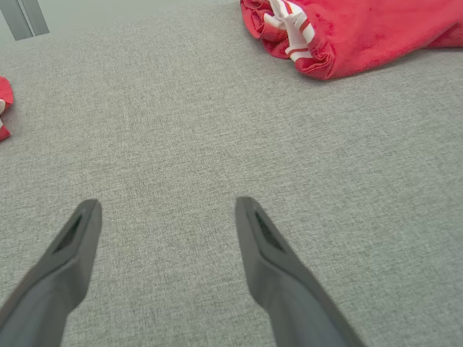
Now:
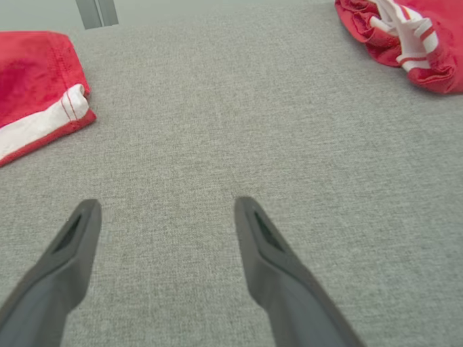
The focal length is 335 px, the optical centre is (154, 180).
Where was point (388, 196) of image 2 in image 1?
[274, 177]
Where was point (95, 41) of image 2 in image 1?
[14, 53]
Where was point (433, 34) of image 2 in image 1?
[309, 26]
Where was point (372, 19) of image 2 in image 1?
[265, 15]
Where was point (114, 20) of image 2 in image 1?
[44, 29]
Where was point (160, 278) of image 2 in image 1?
hidden
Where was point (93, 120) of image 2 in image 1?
[5, 136]
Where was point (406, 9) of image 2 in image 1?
[289, 5]
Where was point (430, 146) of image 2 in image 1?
[312, 128]
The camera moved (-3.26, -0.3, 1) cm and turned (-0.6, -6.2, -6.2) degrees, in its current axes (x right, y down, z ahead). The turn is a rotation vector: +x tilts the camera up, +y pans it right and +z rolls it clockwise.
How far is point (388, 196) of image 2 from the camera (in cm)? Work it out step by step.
In image 1: (274, 177)
Lens distortion: small
Without the rotation = (274, 177) rotated by (0.6, 6.2, 6.2) degrees = (316, 189)
Disparity in x = 316 - 388 = -72 px
Pixels from centre = 316 - 154 = 162 px
Depth = (focal length × move right - pixels from centre × move ahead) / disparity = (335 × (-3.26) - 162 × 1) / (-72) = (-1092.1 - 162) / (-72) = -1254.1 / (-72) = 17.4 cm
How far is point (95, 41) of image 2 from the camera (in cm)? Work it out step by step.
In image 1: (14, 53)
Lens distortion: small
Without the rotation = (14, 53) rotated by (0.6, 6.2, 6.2) degrees = (68, 42)
Disparity in x = 68 - 95 = -27 px
Pixels from centre = 68 - 154 = -86 px
Depth = (focal length × move right - pixels from centre × move ahead) / disparity = (335 × (-3.26) - (-86) × 1) / (-27) = (-1092.1 - (-86)) / (-27) = -1006.1 / (-27) = 37.3 cm
